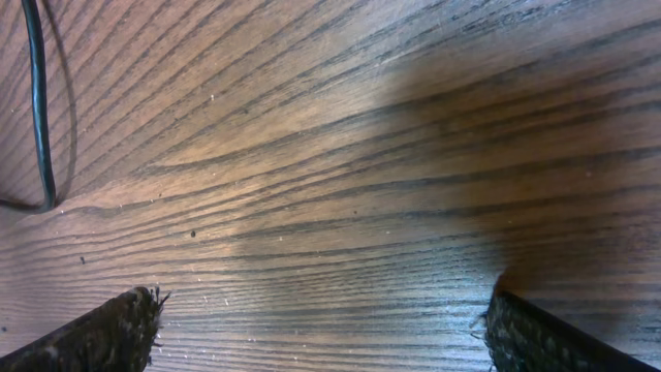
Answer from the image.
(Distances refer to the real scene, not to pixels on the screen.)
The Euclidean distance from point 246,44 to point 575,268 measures 11.4 cm.
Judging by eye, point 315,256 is 12.0 cm from the camera.
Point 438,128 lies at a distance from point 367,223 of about 3.7 cm.
